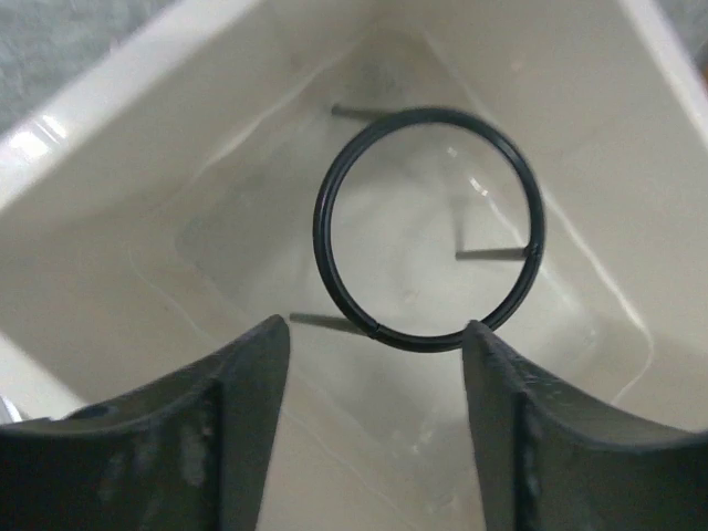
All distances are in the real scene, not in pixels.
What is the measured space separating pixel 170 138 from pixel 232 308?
121mm

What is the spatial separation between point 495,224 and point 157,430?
25.9 centimetres

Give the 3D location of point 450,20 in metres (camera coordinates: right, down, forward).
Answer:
(0.044, -0.110, 0.211)

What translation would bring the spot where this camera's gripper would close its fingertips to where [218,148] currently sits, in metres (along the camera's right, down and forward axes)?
(-0.068, -0.072, 0.074)

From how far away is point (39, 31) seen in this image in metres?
0.246

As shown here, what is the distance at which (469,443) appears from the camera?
30.8 cm

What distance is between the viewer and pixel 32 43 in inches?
9.67

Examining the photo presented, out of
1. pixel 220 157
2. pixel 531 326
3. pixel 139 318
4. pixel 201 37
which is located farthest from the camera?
pixel 531 326

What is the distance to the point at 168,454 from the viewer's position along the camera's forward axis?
7.1 cm

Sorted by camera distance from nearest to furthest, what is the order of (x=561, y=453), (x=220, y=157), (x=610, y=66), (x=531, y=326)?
(x=561, y=453)
(x=610, y=66)
(x=220, y=157)
(x=531, y=326)

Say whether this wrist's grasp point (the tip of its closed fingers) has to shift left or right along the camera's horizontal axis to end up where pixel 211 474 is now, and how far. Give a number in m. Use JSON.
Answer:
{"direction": "left", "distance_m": 0.032}

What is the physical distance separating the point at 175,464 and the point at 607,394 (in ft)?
0.934

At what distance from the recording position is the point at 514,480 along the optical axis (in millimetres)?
79

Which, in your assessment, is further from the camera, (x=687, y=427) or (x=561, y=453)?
(x=687, y=427)

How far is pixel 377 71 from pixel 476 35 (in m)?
0.076

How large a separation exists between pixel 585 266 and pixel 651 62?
0.472 ft

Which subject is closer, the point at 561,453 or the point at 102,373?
the point at 561,453

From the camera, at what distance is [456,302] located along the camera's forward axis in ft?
0.969

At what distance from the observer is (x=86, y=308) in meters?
0.156

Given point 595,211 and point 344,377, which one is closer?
point 595,211

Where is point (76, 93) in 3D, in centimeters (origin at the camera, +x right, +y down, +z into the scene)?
(-6.6, -4.1, 11.9)

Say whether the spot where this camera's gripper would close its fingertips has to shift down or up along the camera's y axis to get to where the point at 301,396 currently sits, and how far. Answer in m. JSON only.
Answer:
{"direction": "down", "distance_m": 0.056}

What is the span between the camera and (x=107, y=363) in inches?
5.80

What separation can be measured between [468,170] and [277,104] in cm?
12.2

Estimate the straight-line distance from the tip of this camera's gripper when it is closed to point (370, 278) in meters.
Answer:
0.135

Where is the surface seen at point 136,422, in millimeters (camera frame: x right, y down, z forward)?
(-31, 22, 70)

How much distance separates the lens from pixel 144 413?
0.077m
